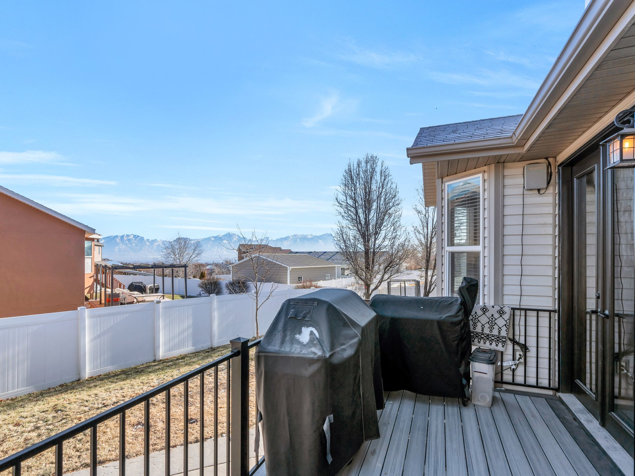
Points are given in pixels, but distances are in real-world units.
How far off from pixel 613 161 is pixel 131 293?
48.6 ft

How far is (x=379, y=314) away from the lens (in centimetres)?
306

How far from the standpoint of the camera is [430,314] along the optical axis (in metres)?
2.92

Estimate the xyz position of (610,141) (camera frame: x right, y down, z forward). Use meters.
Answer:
(1.63, -0.54, 1.92)

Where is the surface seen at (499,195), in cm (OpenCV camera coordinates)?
(190, -45, 356)

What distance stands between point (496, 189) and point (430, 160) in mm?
764

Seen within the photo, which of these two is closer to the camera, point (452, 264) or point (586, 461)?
point (586, 461)

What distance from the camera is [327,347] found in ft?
5.82

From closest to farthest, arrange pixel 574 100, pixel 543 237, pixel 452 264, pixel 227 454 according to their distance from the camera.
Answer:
pixel 227 454, pixel 574 100, pixel 543 237, pixel 452 264

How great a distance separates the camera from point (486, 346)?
334 cm

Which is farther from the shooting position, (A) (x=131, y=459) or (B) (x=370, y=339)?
(A) (x=131, y=459)

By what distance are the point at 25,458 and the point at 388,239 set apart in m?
13.7

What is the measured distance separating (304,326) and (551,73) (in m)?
2.05

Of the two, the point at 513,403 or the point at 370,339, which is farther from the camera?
the point at 513,403

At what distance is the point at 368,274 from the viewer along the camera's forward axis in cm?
1360

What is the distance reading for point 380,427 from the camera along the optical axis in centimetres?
263

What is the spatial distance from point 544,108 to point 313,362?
2302 mm

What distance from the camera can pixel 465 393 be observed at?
9.43ft

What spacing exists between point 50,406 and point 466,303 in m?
5.64

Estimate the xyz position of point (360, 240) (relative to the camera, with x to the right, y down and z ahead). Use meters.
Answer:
(1.80, 0.09, 13.98)

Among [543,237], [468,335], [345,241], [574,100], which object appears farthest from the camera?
[345,241]

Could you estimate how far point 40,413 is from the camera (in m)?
4.44

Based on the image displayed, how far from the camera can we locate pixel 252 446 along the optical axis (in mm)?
3580
